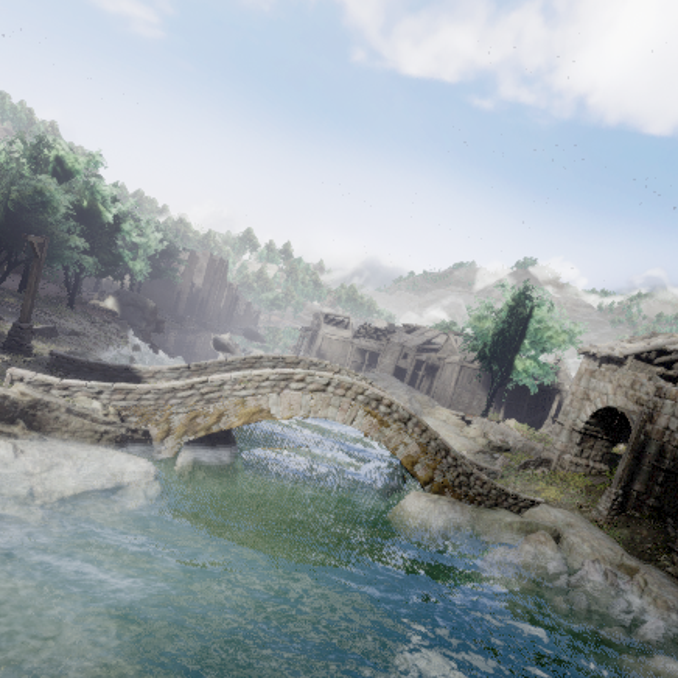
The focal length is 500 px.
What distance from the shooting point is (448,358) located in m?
54.4

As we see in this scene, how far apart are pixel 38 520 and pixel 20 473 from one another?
5.16 ft

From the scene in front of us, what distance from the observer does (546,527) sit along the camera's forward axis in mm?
17699

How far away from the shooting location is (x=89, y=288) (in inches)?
3065

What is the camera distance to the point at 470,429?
110 ft

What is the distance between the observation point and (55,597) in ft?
33.5

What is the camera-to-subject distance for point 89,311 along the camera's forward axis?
49.9 metres

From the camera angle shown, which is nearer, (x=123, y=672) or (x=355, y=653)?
(x=123, y=672)

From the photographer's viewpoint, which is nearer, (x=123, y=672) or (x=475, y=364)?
(x=123, y=672)

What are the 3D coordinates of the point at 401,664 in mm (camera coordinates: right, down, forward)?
(1436, 7416, 10522)

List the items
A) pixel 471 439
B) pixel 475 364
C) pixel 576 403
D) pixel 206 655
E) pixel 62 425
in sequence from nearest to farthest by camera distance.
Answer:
pixel 206 655 → pixel 62 425 → pixel 576 403 → pixel 471 439 → pixel 475 364

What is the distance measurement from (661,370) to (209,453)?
3065 centimetres

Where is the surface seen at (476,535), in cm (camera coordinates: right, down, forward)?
(519, 743, 1754)

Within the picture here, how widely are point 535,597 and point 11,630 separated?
12991 millimetres

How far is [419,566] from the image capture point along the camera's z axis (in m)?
15.3

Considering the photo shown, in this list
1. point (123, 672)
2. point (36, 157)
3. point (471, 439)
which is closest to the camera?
point (123, 672)

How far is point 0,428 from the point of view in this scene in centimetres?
1430

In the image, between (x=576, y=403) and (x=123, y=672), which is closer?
(x=123, y=672)

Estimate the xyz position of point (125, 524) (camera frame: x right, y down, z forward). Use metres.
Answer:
(-5.48, 4.93, 13.36)

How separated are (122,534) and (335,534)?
6.70 meters

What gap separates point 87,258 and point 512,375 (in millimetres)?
35297

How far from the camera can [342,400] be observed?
18.3m

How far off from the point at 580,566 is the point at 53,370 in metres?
20.7
